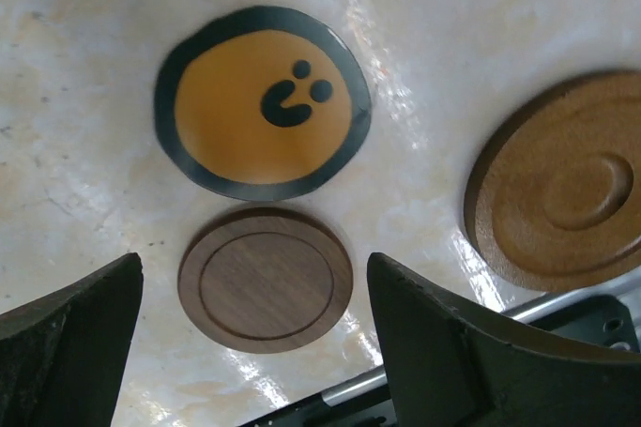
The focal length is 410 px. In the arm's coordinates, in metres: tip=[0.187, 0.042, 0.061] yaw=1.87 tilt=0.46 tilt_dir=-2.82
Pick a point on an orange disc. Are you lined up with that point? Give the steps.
Orange disc: at (565, 201)
Where the gripper would land: (257, 210)
Error right in the picture ≈ 0.144 m
Error up in the picture ≈ 0.007 m
Picture right, in the arm's axes = (cos(yaw), sin(yaw)) = (cos(1.87), sin(1.87)) = (-0.295, 0.956)
Picture up, in the arm's axes = (-sin(yaw), cos(yaw)) = (-0.956, -0.295)
Move = error right × picture right + error up × picture up = 0.144 × (-0.295, 0.956) + 0.007 × (-0.956, -0.295) = (-0.049, 0.136) m
Target = tip + move = (0.187, 0.042) + (-0.049, 0.136) = (0.138, 0.178) m
Distance to move = √((-0.049)² + 0.136²) = 0.145 m
Lined up (within 0.02 m)? 0.145 ≥ 0.02, so no
